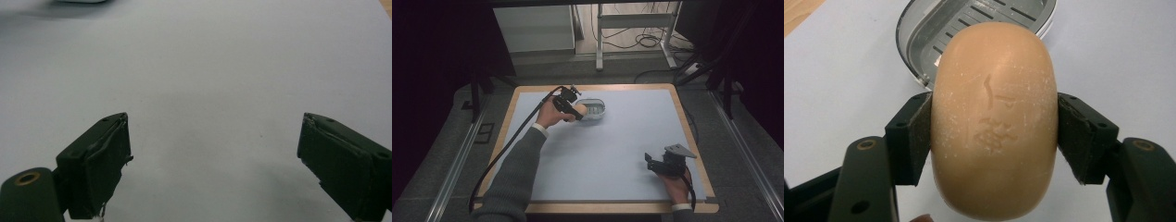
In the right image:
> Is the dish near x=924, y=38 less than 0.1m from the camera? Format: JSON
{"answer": false}
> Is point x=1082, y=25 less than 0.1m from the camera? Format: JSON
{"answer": false}
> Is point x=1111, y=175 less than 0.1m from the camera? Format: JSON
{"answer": true}
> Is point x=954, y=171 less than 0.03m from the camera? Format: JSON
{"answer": false}
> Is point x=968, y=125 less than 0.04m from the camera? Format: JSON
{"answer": false}
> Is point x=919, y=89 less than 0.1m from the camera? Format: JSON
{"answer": false}
